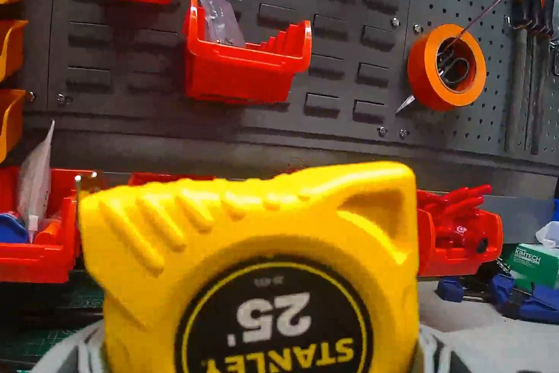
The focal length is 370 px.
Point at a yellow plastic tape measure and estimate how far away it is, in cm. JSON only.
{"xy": [262, 323], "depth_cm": 8.0}
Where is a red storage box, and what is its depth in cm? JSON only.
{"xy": [255, 72], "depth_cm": 30.5}
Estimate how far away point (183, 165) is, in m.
0.464
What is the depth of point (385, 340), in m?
0.085
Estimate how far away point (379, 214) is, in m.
0.086
